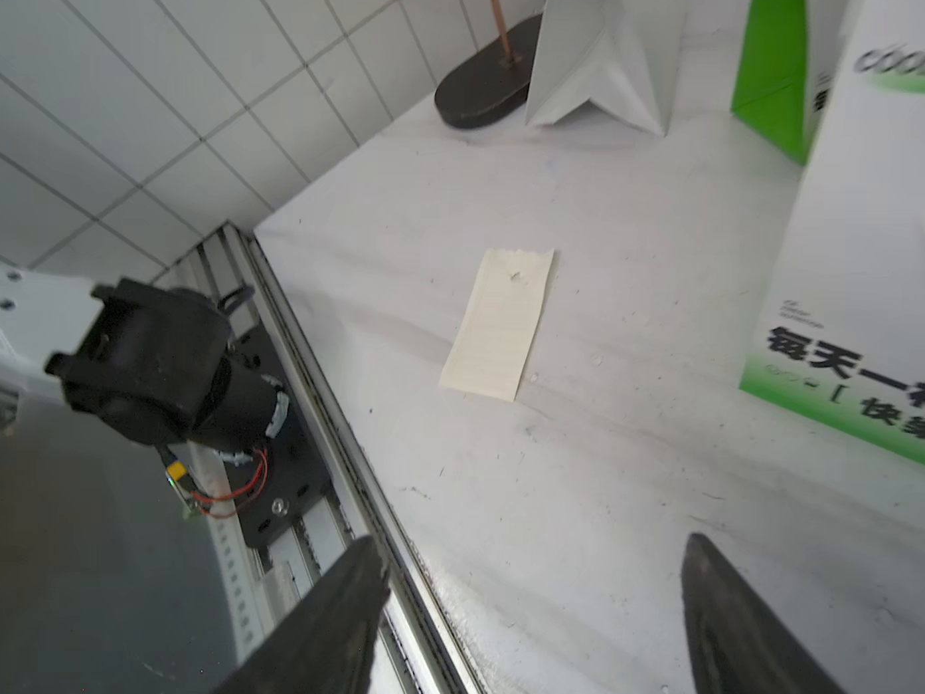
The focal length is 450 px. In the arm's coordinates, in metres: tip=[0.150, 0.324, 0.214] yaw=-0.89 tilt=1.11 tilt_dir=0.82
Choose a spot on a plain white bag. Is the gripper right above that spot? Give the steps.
Plain white bag: pixel (605, 24)
Where the gripper would land: (624, 616)
Gap right in the image: about 0.038 m (as if seen from straight overhead; perspective puts the point's pixel left of the landing spot)
Gap up in the image: about 0.392 m
Image right, in the arm's axes = (cos(yaw), sin(yaw)) = (cos(-0.89), sin(-0.89)) = (0.629, -0.777)
Image up, in the arm's axes = (-sin(yaw), cos(yaw)) = (0.777, 0.629)
Move = gap right * image right + gap up * image up = 0.038 * (0.629, -0.777) + 0.392 * (0.777, 0.629) = (0.328, 0.217) m
New position = tip + move = (0.150, 0.324) + (0.328, 0.217) = (0.478, 0.541) m
Distance to move = sqrt(0.328^2 + 0.217^2) = 0.393 m
Lined up (within 0.02 m)? 0.393 >= 0.02, so no
